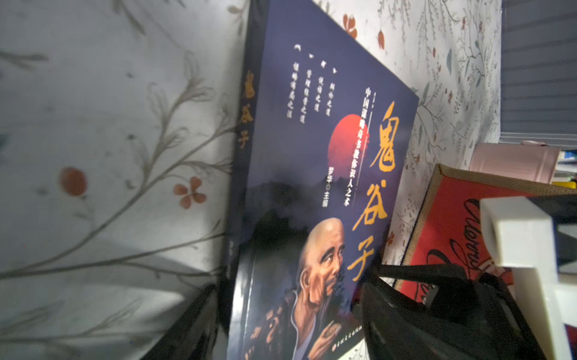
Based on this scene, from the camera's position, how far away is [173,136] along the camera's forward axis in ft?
0.241

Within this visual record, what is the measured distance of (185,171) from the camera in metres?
0.078

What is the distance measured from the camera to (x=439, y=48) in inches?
8.48

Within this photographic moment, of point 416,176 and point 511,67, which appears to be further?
point 511,67

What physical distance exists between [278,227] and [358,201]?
0.065m

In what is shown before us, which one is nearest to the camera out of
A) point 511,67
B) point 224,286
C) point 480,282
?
point 224,286

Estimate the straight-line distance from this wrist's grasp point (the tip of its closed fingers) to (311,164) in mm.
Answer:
58

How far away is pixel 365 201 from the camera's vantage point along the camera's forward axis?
5.37 inches

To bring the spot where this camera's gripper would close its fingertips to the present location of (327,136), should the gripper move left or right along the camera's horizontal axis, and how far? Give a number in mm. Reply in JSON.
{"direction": "right", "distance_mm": 20}

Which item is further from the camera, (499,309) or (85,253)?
(499,309)

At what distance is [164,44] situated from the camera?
66 mm

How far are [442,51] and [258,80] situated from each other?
25.6 centimetres

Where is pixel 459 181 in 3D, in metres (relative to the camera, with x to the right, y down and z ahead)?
(0.227, 0.003, 0.267)

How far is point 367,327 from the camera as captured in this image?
8.6cm

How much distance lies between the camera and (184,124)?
7.5 centimetres

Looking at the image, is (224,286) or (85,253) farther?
(224,286)

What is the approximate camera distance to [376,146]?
0.133 metres

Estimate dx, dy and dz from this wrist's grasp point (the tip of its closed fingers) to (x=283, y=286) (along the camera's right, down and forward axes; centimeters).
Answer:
(-0.3, 0.0, 0.6)

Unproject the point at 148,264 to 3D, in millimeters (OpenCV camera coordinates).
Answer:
(-52, 30, 76)

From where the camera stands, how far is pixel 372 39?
138 mm

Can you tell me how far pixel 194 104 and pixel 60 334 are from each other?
3.24 inches

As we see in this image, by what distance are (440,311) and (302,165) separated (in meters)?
0.171

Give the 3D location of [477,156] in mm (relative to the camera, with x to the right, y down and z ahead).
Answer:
(410, -47, 438)

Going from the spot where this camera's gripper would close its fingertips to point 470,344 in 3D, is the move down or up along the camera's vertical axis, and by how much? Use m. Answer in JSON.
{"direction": "down", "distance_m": 0.035}

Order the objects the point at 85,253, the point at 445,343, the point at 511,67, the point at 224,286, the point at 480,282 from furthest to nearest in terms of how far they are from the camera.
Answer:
the point at 511,67 → the point at 480,282 → the point at 445,343 → the point at 224,286 → the point at 85,253

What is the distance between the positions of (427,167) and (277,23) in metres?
0.269

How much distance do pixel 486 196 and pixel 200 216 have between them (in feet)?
1.051
